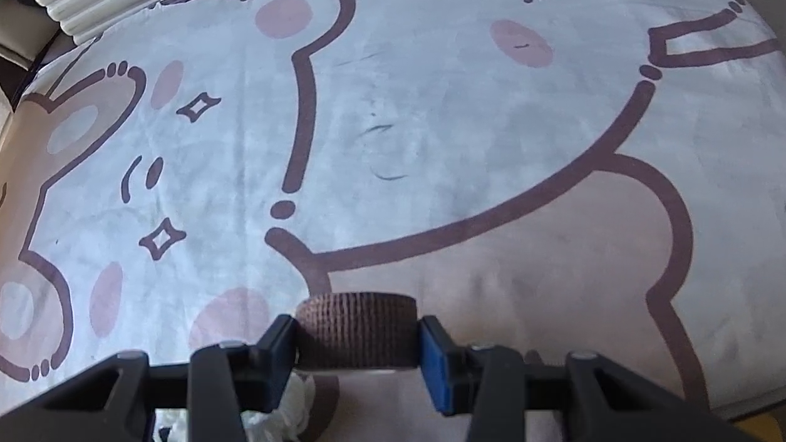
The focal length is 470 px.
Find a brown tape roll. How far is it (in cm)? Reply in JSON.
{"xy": [356, 329], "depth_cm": 13.0}
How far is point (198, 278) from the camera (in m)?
0.252
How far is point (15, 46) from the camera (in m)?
0.408
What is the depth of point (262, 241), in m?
0.251
